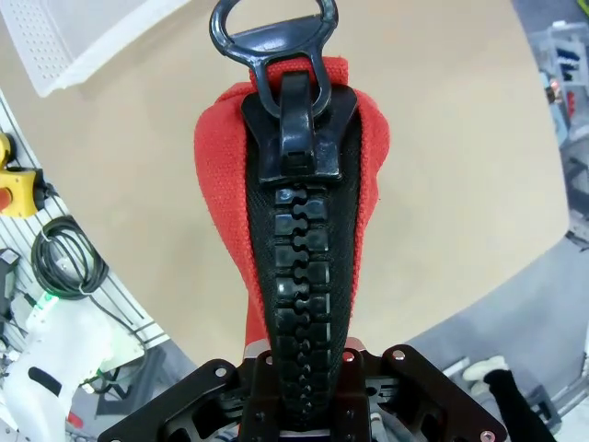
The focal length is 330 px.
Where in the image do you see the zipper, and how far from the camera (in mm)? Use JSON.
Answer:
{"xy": [296, 276], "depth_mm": 74}

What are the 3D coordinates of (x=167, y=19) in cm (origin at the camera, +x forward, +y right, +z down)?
(27.4, -12.8, -20.9)

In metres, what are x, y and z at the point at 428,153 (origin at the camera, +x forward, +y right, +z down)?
(0.347, 0.149, -0.083)

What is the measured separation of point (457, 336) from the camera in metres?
1.649

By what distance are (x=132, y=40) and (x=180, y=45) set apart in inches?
2.15

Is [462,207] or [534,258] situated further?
[534,258]

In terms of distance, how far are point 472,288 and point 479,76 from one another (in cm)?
28.3

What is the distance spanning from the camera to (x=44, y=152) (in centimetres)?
31.0

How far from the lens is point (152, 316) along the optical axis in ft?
1.305

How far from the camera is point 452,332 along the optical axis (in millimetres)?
1633

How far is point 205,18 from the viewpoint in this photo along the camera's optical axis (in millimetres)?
279

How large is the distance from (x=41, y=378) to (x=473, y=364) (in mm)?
2110

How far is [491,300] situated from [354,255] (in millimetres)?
1872

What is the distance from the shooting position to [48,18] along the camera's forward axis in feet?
0.808

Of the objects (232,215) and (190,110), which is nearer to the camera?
(232,215)

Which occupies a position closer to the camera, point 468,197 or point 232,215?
point 232,215

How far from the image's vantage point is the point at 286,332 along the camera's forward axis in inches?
3.00

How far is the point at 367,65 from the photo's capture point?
1.013ft
